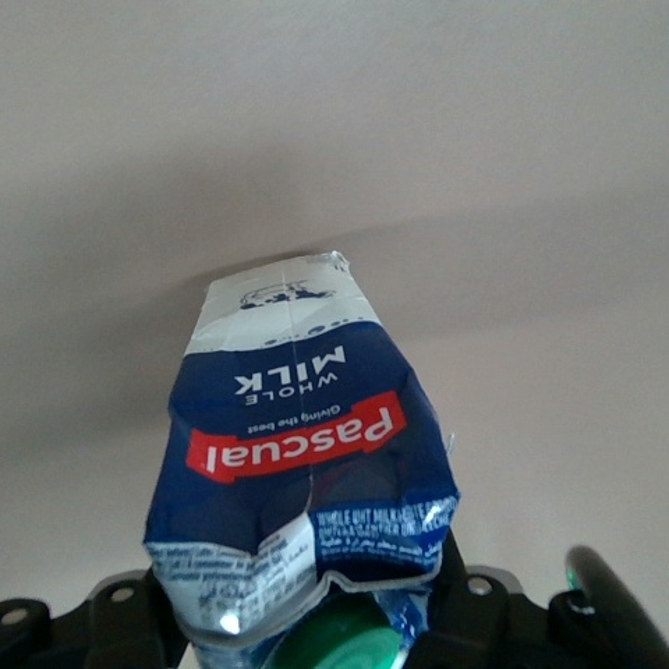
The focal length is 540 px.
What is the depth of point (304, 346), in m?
0.15
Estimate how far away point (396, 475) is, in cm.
10.6
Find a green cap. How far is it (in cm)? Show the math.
Position in the image: (349, 633)
Edge pixels: (290, 632), (396, 632)
Span in pixels = 396 - 290 = 106 px
Actual span ≈ 2.2 cm
Depth = focal length * actual span / span in pixels = 540 * 2.2 / 106 = 11.2 cm
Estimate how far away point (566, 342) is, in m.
0.37
